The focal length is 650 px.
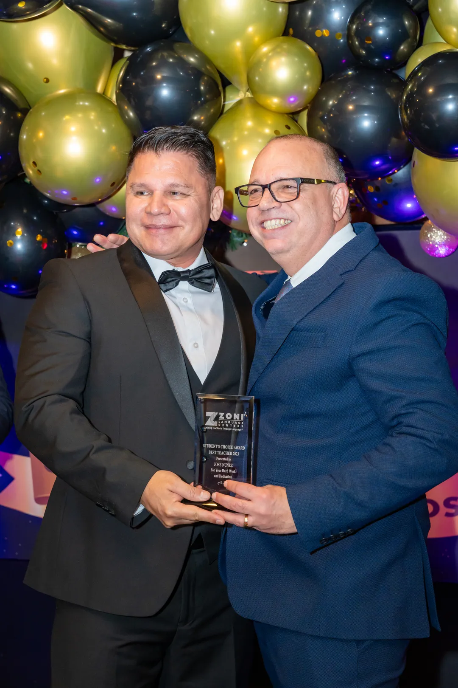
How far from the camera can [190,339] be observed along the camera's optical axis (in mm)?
1843

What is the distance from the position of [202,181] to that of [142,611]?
1202 millimetres

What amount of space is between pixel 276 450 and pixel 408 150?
1.24 metres

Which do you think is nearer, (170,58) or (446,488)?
(170,58)

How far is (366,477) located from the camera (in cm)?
138

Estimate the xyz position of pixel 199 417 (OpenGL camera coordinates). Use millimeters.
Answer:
(-68, -167, -1483)

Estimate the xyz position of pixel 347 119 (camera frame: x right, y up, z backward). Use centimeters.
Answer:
(39, 74, -216)

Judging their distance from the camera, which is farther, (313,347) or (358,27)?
(358,27)

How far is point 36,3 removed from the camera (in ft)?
7.29

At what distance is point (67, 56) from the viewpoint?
8.02 feet

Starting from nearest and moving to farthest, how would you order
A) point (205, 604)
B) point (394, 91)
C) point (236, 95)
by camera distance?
point (205, 604)
point (394, 91)
point (236, 95)

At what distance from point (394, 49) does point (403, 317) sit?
1142 mm

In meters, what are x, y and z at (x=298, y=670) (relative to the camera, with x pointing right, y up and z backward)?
(0.16, -0.77, -1.53)

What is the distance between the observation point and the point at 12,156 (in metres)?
2.46

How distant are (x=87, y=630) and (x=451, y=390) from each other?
110 cm

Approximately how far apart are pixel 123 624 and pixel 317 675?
1.71ft

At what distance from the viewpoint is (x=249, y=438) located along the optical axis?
4.88 feet

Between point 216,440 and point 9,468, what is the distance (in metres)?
1.96

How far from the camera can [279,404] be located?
160 centimetres

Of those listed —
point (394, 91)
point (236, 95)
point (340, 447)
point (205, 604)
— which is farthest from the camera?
point (236, 95)

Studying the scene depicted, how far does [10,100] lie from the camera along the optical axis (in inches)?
96.4

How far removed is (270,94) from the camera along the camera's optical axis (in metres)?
2.27

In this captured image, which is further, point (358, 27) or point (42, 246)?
point (42, 246)
